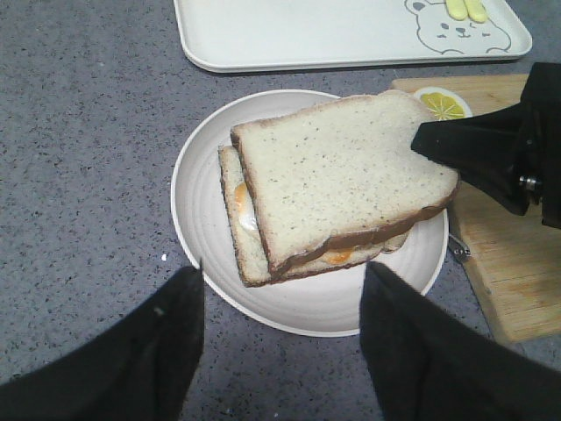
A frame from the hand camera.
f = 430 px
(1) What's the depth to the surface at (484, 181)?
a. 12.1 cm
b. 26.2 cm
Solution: b
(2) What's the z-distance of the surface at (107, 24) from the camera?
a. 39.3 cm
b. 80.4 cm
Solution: a
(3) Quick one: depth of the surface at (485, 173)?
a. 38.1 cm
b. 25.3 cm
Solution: b
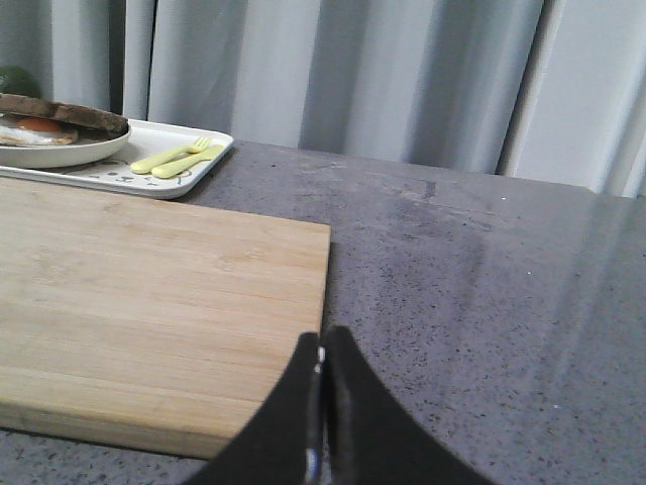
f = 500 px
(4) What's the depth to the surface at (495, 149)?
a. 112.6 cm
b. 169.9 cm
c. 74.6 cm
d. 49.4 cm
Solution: c
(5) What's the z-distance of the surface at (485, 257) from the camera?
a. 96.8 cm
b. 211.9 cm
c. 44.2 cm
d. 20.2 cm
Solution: c
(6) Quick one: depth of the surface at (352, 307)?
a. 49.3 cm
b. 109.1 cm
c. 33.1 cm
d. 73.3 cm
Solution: c
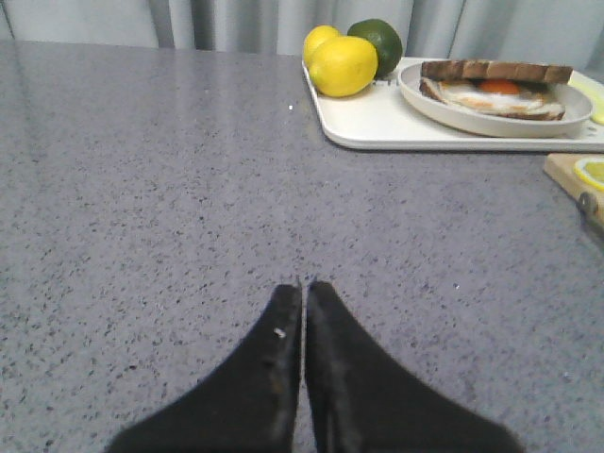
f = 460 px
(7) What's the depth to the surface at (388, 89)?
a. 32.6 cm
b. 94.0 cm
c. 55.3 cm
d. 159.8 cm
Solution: c
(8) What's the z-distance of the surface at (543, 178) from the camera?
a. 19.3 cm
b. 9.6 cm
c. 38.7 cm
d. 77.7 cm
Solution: c
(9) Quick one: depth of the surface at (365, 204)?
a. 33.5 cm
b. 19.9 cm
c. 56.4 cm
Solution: a
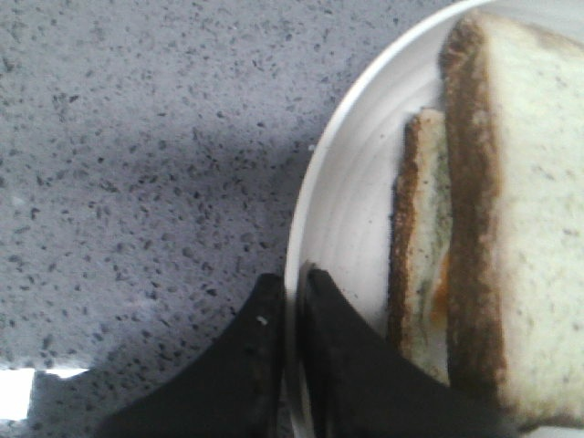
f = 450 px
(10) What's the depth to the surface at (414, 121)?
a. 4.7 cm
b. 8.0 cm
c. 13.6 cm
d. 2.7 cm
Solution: c
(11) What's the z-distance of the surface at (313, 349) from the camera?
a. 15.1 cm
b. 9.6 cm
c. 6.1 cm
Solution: b
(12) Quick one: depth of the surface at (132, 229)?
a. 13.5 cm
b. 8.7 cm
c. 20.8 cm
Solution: a
